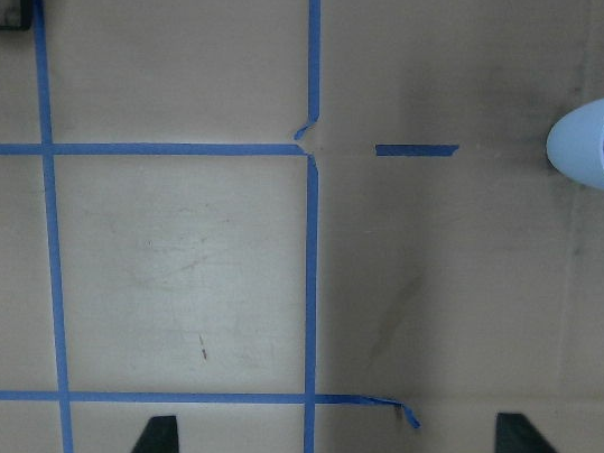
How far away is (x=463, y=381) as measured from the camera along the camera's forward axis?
497 mm

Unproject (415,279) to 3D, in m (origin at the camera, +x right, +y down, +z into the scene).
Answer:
(0.105, 0.050, 0.482)

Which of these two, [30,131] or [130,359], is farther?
[130,359]

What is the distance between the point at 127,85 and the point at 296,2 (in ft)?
0.54

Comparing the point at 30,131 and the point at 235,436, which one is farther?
the point at 235,436

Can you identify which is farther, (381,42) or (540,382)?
(540,382)

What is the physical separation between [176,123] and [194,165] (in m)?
0.04

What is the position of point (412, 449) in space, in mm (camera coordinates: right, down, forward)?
(109, 219, 509)

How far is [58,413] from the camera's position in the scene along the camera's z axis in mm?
508

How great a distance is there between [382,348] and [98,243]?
0.933 feet

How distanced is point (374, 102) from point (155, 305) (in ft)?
0.91

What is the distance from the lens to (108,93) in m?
0.46

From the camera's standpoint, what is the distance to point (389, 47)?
451 millimetres

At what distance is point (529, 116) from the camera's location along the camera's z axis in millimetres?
458

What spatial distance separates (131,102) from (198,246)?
0.14 m

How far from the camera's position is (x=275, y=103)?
18.08 inches

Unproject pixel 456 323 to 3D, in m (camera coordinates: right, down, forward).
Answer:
(0.146, 0.091, 0.488)

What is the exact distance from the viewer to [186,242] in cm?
48.0

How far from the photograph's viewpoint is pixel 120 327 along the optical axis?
49.4 centimetres

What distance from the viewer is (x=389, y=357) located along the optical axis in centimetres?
49.4

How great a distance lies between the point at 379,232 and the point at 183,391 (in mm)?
244
